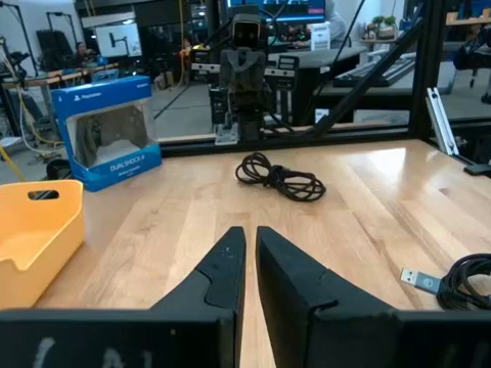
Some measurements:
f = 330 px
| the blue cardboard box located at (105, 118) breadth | 17.9 cm |
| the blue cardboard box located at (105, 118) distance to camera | 61.4 cm |
